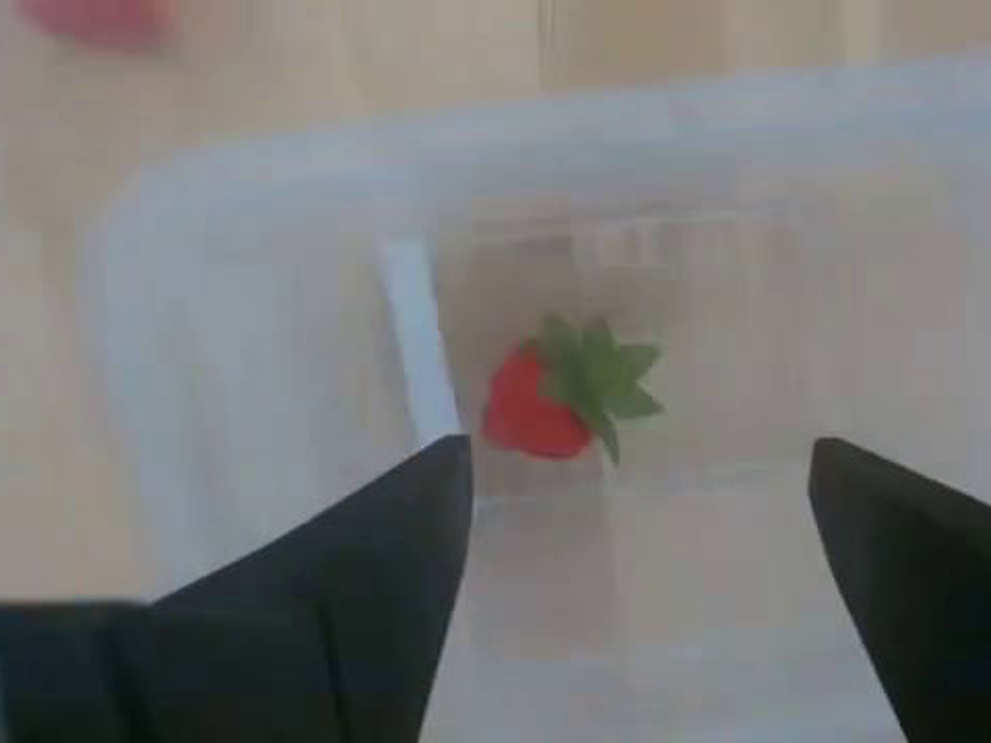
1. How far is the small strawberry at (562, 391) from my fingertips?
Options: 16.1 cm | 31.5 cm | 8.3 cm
8.3 cm
